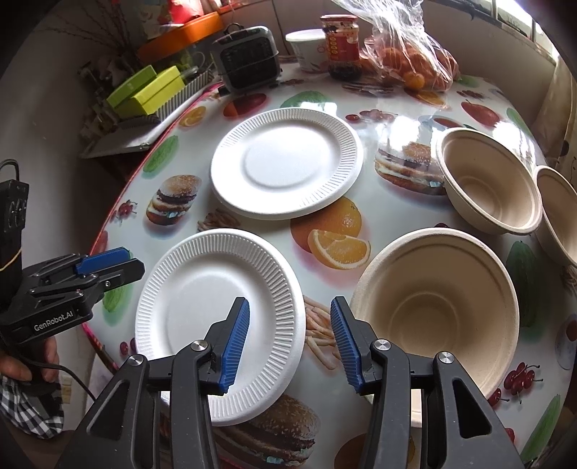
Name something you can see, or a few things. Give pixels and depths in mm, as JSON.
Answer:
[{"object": "large bowl", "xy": [436, 318], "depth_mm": 141}, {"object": "counter", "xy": [397, 108], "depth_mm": 257}]

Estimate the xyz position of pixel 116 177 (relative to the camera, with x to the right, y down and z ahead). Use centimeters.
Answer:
(-87.7, -34.8, 84.7)

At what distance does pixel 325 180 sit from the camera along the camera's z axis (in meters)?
0.217

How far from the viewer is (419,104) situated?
0.256 metres

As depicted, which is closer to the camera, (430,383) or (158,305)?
(430,383)

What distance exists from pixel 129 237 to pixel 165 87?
0.447m

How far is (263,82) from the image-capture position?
0.354 metres

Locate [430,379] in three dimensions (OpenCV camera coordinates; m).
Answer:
(0.055, 0.051, 0.061)

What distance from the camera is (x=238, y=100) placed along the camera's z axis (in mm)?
357

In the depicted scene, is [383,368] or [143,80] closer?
[383,368]

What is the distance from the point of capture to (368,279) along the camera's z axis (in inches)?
5.05

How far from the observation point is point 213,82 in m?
0.499

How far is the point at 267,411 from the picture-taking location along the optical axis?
0.141 m

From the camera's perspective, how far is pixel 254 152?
0.253 meters

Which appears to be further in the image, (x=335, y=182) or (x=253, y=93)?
(x=253, y=93)

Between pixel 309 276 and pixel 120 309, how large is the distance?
0.240 m

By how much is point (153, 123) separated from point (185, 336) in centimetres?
55.1

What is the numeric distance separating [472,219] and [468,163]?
0.087 m
